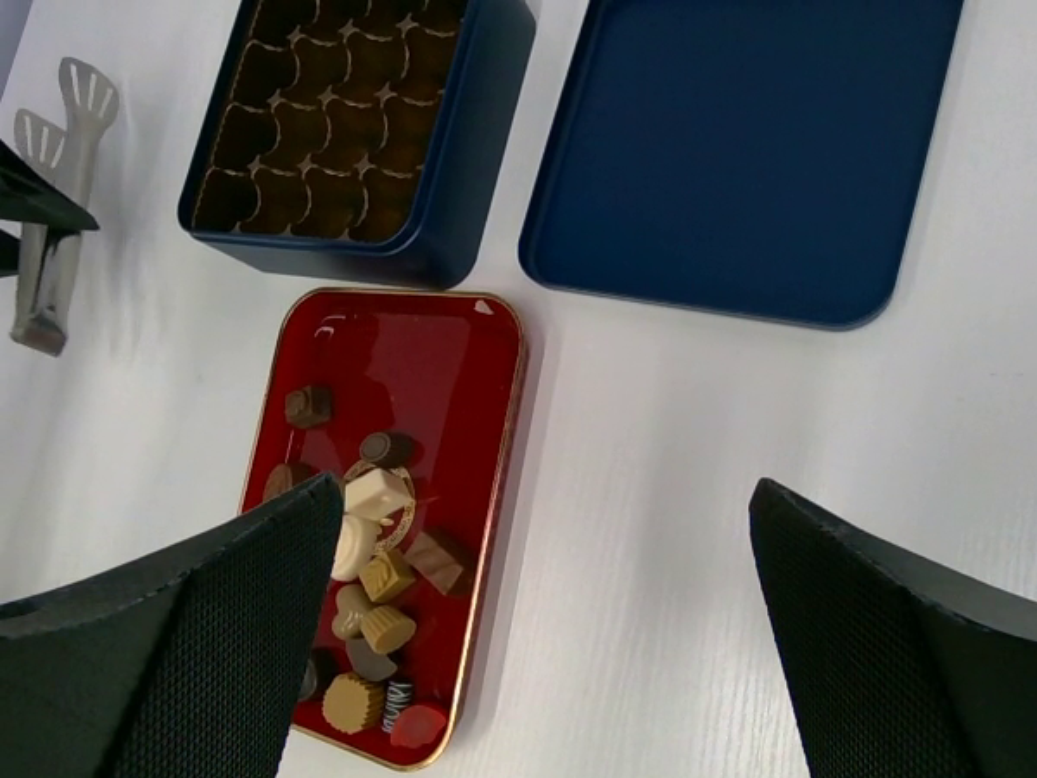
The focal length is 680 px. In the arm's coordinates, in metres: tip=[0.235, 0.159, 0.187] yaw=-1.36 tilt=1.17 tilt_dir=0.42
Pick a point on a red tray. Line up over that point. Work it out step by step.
Red tray: at (427, 367)
Going straight down, the gripper lands at: (712, 541)
Offset right in the picture ~ -0.153 m
Offset up in the picture ~ 0.097 m
Picture right, in the arm's axes = (cos(yaw), sin(yaw)) = (cos(-1.36), sin(-1.36)) = (0.209, -0.978)
Picture up, in the arm's axes = (-sin(yaw), cos(yaw)) = (0.978, 0.209)
Move = offset right * picture right + offset up * picture up = -0.153 * (0.209, -0.978) + 0.097 * (0.978, 0.209) = (0.063, 0.170) m
Target = tip + move = (0.235, 0.159) + (0.063, 0.170) = (0.298, 0.329) m
Length of the move = sqrt(0.063**2 + 0.170**2) = 0.181 m
Already lined up (within 0.02 m)? 0.181 >= 0.02, so no
